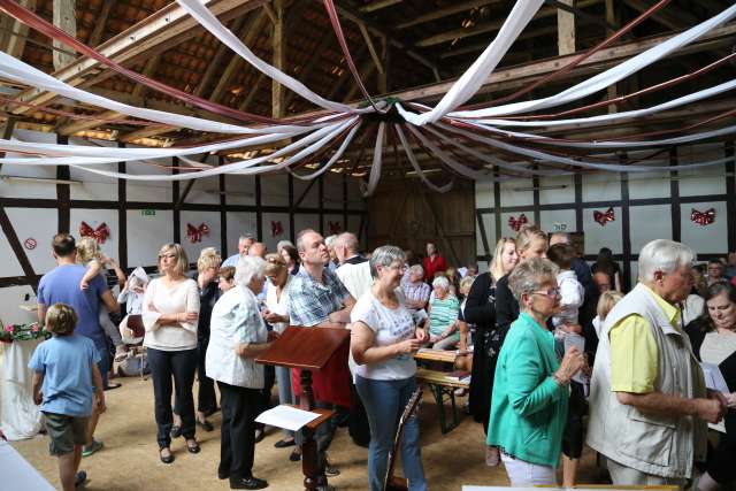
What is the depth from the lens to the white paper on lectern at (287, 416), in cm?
231.4
